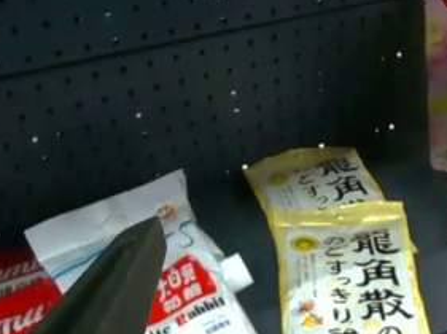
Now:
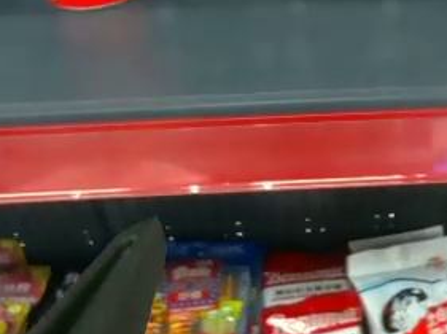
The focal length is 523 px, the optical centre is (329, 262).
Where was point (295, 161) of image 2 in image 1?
out of view
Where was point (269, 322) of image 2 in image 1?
out of view
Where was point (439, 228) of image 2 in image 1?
[177, 172]
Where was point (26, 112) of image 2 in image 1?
out of view
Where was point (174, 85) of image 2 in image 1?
out of view
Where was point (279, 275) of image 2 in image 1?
out of view
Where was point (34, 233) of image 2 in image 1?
out of view
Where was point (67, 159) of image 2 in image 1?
out of view
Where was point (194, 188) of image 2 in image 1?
out of view
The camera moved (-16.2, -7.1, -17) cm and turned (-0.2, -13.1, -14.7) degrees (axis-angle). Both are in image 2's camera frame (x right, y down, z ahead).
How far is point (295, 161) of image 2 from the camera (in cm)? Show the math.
In image 1: out of view, so can't triangulate
Estimated depth: about 27.8 cm
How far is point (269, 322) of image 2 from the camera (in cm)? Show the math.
In image 1: out of view, so can't triangulate
Estimated depth: about 63.6 cm
